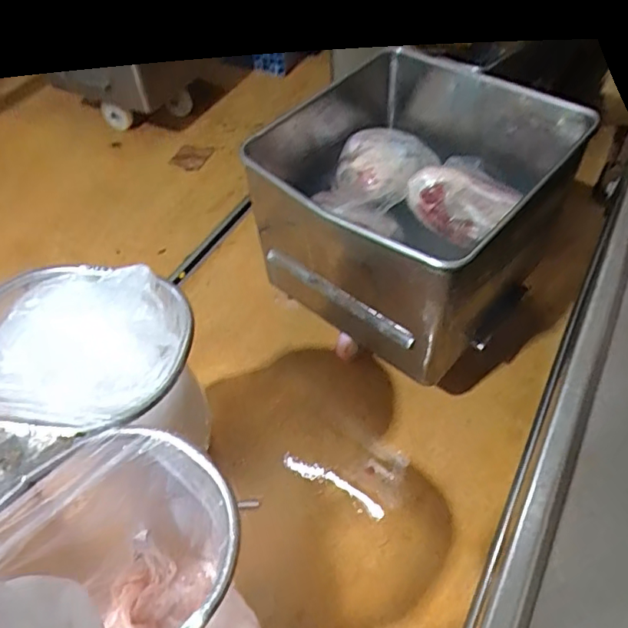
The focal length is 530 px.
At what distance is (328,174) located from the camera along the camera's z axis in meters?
1.60

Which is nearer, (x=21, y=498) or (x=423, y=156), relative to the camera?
(x=21, y=498)

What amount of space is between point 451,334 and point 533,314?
37.5 centimetres

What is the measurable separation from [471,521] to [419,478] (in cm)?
17.3

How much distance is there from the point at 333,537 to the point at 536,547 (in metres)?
0.88

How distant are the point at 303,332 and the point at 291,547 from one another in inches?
25.95

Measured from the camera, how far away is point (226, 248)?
1970 millimetres

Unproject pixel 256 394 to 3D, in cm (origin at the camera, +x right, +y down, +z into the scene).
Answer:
(-17.5, 24.5, 160.6)

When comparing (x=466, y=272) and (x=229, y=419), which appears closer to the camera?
(x=466, y=272)

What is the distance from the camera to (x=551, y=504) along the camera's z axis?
564mm

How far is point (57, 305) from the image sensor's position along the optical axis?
33.57 inches

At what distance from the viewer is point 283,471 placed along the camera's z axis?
59.59 inches

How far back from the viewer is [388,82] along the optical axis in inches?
59.34

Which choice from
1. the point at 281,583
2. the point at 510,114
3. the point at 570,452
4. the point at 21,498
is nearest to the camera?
the point at 570,452

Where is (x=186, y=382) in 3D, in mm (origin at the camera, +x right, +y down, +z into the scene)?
(-242, 131, 1012)

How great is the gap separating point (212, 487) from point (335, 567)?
2.374ft

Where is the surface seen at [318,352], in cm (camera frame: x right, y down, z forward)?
(1.4, 12.5, 171.2)

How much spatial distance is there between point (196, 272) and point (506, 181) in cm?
104.9

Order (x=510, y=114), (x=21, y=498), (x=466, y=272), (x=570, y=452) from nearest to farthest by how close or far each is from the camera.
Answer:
(x=570, y=452) → (x=21, y=498) → (x=466, y=272) → (x=510, y=114)

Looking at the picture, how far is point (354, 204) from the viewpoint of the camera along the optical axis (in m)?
1.36

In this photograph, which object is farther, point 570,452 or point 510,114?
point 510,114

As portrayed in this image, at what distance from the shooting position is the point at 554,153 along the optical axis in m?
1.40

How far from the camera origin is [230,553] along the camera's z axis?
2.064 ft
